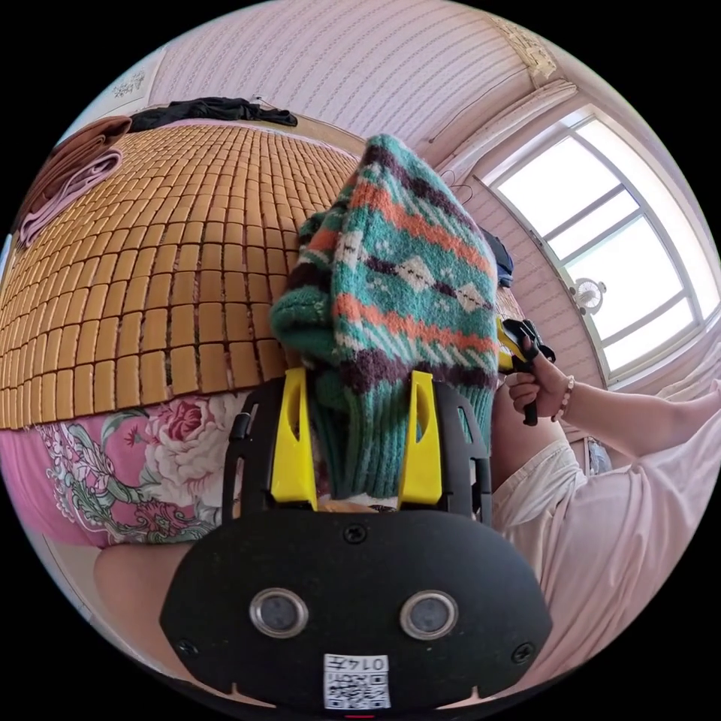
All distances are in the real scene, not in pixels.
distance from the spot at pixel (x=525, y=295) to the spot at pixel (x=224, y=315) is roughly 171 centimeters
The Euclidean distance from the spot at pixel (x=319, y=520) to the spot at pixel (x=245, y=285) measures 18 centimeters.
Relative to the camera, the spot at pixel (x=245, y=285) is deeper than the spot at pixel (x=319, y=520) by 11 centimeters.
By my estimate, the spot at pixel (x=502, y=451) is 32 centimeters from the camera.
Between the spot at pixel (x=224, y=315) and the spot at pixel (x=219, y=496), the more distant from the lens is the spot at pixel (x=224, y=315).
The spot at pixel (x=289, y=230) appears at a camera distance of 21 centimeters.
